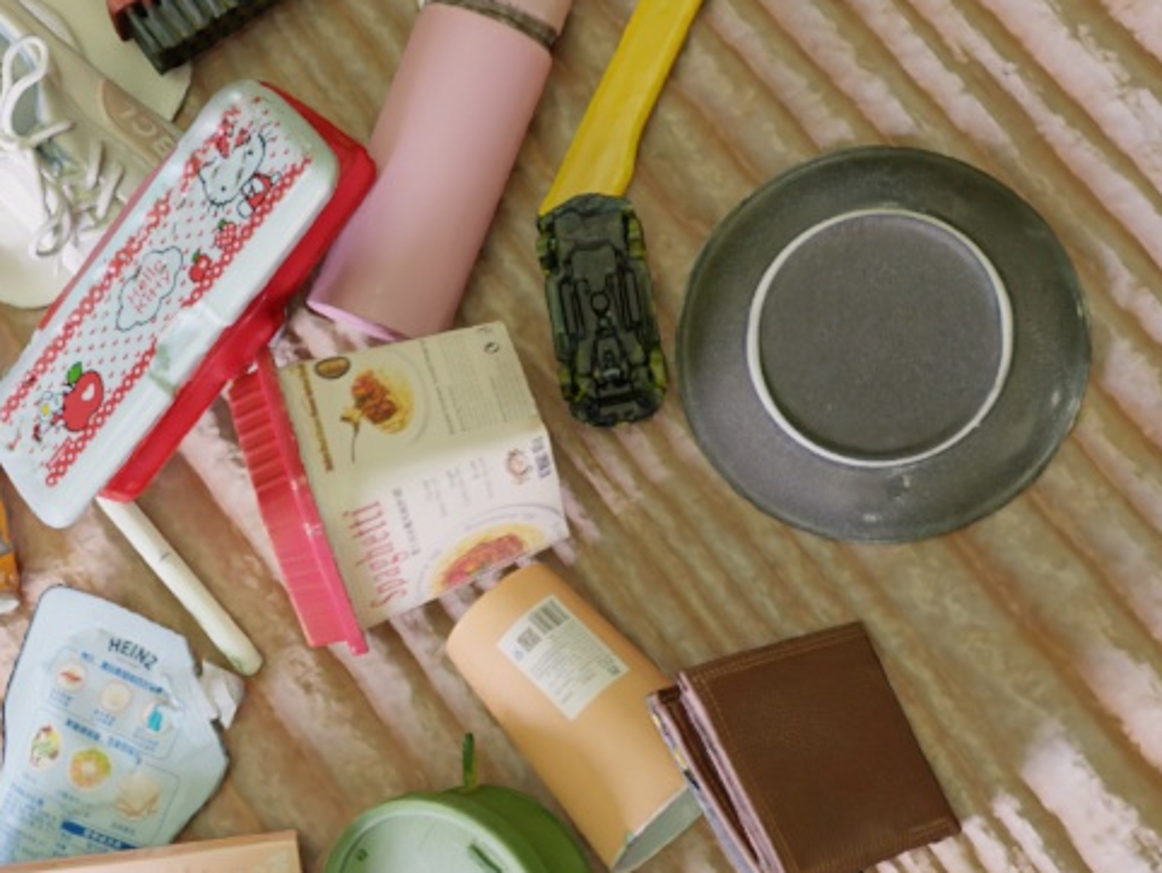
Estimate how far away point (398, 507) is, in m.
0.899
